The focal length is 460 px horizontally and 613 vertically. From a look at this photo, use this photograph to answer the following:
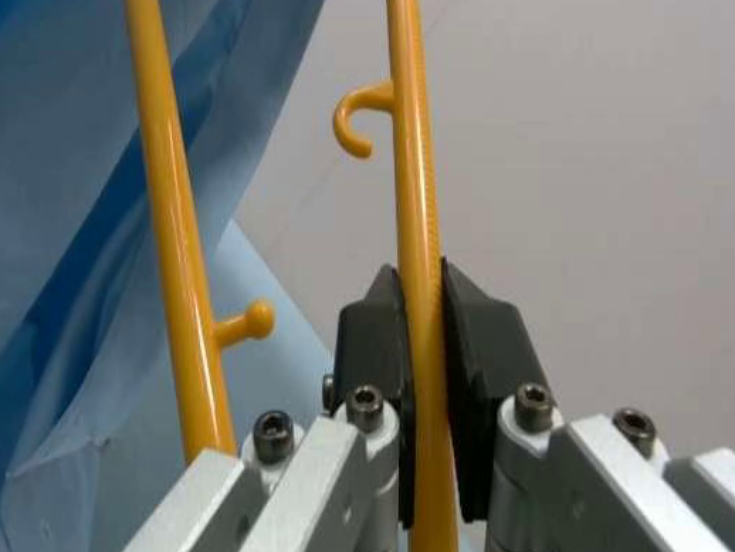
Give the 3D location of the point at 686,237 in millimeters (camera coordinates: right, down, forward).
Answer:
(449, -40, 638)

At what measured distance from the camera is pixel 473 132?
0.705 metres

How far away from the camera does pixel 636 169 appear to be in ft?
2.168

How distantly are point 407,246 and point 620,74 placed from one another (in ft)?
2.293

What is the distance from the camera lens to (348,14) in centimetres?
75.9

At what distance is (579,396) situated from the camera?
0.631m

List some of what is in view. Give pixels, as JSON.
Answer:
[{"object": "hanger", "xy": [412, 170]}]

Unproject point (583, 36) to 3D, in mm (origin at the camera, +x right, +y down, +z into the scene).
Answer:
(327, -271, 697)

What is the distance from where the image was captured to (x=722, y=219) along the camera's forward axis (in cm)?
63.3

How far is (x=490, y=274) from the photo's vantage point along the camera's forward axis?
67.5 cm

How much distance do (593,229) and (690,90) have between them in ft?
0.681

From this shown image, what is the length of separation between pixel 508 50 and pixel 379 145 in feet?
0.739

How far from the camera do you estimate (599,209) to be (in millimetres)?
662

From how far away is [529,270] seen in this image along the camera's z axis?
0.666 meters

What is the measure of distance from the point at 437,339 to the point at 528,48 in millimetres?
689
